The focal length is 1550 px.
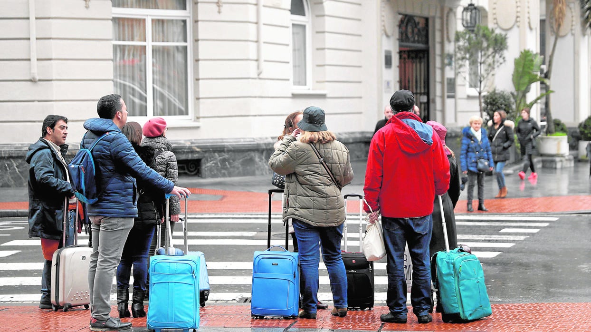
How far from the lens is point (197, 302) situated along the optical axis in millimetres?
12227

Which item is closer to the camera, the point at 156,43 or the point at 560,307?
the point at 560,307

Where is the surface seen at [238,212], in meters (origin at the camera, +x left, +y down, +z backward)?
(1.08, 0.89, -29.41)

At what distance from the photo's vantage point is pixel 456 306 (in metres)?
13.0

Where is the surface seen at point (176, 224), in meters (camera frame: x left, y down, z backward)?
(2.05, 1.01, -26.59)

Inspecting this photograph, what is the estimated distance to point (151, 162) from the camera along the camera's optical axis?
14.2 metres

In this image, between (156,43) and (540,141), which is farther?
(540,141)

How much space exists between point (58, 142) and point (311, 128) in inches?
119

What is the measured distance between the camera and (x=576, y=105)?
66.8 metres

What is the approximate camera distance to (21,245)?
22.6m

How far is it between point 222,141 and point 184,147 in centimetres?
141

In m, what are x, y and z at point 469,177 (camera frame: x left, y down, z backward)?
(-3.40, 0.22, -30.41)

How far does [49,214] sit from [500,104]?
39.0 meters

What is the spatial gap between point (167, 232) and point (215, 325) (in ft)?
3.77

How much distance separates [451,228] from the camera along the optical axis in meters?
15.0

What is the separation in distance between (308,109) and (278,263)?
1.38 meters

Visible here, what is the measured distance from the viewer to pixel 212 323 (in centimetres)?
1318

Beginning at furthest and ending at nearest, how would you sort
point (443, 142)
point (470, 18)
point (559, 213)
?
point (470, 18) > point (559, 213) > point (443, 142)

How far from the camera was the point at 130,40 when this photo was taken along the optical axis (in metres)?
38.5

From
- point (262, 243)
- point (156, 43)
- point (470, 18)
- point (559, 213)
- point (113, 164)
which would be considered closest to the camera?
point (113, 164)

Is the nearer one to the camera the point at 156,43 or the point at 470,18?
the point at 156,43

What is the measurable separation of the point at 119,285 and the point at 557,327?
3928 millimetres

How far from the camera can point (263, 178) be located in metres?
39.5
